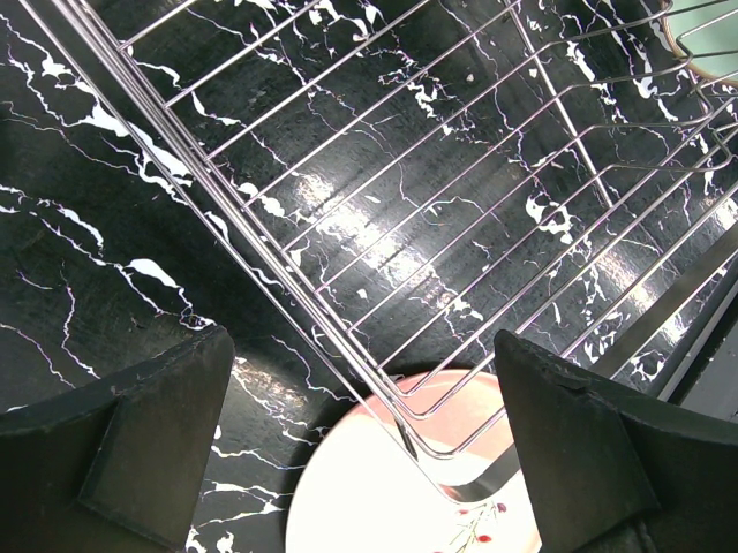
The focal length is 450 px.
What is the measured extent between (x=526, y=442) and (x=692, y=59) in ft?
1.196

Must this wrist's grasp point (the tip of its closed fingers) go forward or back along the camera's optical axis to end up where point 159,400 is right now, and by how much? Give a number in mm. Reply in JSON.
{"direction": "back", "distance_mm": 54}

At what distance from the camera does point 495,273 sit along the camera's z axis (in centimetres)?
31.5

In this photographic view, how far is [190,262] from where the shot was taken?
251mm

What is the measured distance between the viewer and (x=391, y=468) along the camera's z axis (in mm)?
304

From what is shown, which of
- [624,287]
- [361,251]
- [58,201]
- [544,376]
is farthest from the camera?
[624,287]

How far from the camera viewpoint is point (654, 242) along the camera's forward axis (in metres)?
0.359

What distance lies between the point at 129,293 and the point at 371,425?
6.51 inches

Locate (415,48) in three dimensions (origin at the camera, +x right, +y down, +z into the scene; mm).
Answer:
(28, -142, 274)

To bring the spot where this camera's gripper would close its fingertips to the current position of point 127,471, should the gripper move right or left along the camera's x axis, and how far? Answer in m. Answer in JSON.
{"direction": "left", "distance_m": 0.043}

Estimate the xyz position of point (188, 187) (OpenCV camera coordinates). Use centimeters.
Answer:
(-10.0, -5.1, 24.5)

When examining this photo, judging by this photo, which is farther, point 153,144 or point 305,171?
point 305,171

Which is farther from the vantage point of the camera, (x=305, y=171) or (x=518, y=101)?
(x=518, y=101)

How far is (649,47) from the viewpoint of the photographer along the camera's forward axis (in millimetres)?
330

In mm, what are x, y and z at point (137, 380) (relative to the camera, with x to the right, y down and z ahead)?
(-49, 21, 94)

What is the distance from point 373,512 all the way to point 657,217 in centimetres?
31.3

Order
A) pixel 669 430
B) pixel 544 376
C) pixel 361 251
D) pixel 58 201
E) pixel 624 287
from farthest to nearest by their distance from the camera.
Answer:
1. pixel 624 287
2. pixel 361 251
3. pixel 58 201
4. pixel 544 376
5. pixel 669 430

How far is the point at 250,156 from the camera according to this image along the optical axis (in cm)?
25.3

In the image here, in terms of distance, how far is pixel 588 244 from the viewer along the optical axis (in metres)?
0.338

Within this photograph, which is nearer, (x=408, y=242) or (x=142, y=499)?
(x=142, y=499)

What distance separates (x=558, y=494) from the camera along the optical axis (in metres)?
0.101

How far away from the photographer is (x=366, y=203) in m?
0.278

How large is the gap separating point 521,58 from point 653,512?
0.300 meters

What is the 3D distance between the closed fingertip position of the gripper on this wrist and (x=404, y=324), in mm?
151

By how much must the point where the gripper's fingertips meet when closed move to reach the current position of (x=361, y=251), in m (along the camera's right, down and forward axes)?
(-0.004, -0.037, 0.133)

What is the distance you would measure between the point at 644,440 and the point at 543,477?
1.75 inches

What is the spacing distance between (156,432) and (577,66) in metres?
0.342
